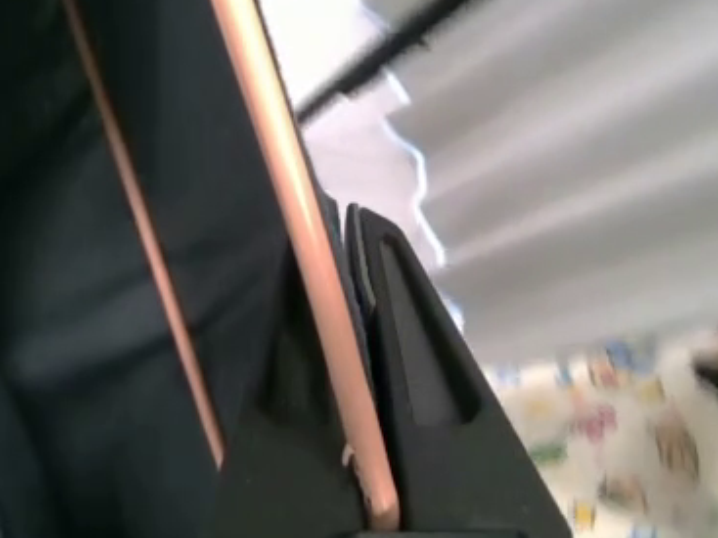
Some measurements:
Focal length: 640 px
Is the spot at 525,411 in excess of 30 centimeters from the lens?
Yes
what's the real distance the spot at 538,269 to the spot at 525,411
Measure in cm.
Roughly 90.2 centimeters.
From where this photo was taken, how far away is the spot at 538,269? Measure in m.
Its depth is about 1.372 meters.
